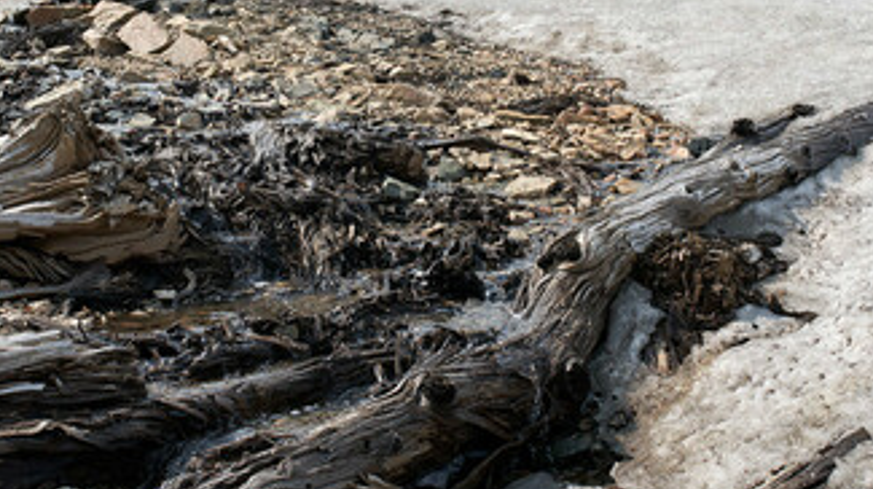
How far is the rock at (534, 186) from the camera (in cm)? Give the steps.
Edge pixels: (505, 187), (558, 186)
Real size ≈ 31.2 cm
Size in the image = √((558 - 505)² + (187 - 186)²) = 53 px
Focal length ≈ 1060 px
Distance from the camera = focal length · real size / size in the image = 1060 · 31.2 / 53 = 624.0 cm
